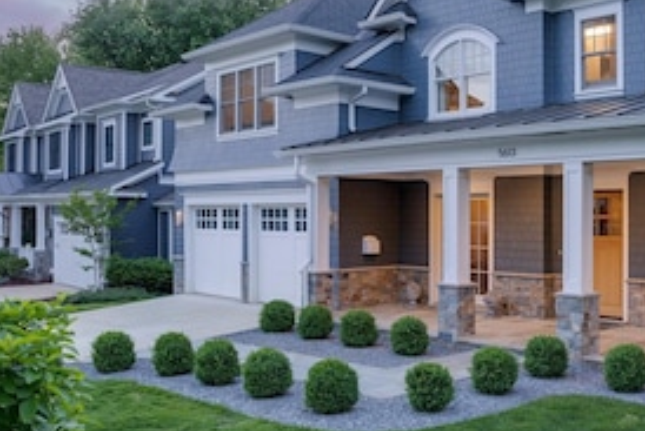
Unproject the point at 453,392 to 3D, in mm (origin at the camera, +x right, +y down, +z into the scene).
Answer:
(1495, 1989, 8872)

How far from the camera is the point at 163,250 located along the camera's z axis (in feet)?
85.1

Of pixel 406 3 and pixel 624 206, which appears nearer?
pixel 624 206

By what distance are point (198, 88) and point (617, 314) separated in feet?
46.0

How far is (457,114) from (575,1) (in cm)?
305

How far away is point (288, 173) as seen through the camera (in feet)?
59.3

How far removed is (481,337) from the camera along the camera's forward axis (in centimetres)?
1278

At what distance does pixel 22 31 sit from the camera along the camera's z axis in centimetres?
5062

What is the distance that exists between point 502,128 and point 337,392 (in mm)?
4905

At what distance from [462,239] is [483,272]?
330 centimetres

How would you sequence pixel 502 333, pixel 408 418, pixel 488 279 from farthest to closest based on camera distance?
pixel 488 279, pixel 502 333, pixel 408 418

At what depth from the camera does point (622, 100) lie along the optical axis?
11793mm

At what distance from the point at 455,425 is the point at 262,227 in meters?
11.5

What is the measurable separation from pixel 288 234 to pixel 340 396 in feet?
31.8

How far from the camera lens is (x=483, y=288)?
1583 centimetres

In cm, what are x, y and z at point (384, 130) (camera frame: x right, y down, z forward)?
(123, -163, 1505)

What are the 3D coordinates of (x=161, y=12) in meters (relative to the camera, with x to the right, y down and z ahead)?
(-7.97, -10.30, 41.14)

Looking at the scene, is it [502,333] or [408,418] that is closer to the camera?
[408,418]

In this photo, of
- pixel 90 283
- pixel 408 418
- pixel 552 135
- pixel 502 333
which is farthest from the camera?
pixel 90 283

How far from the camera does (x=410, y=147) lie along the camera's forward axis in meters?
13.3

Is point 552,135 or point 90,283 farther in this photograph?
point 90,283

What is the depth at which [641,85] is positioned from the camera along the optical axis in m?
11.9

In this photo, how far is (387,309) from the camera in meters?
16.4
